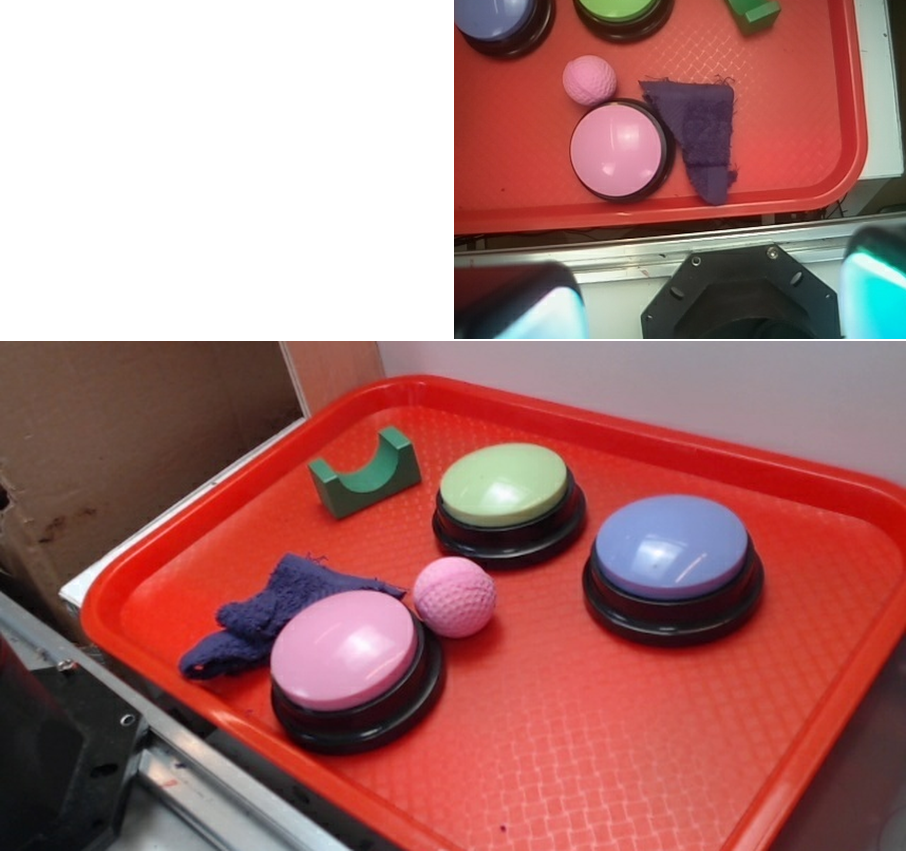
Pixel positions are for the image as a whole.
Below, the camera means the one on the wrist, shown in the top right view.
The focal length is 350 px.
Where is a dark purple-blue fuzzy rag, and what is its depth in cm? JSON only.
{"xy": [697, 136], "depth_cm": 28.7}
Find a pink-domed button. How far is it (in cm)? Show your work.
Position in the image: (618, 149)
Edge pixels: (581, 120), (652, 179)
Size in pixels = √((652 - 581)² + (179 - 120)²) = 92 px
True size ≈ 7.1 cm
Distance from the camera = focal length · true size / size in pixels = 350 · 7.1 / 92 = 27.0 cm
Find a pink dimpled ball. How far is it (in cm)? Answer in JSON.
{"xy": [589, 79], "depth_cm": 27.6}
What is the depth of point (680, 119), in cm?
28.8
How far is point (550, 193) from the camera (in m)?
0.30
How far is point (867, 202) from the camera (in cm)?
30.7
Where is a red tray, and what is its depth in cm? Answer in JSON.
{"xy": [459, 185], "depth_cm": 29.7}
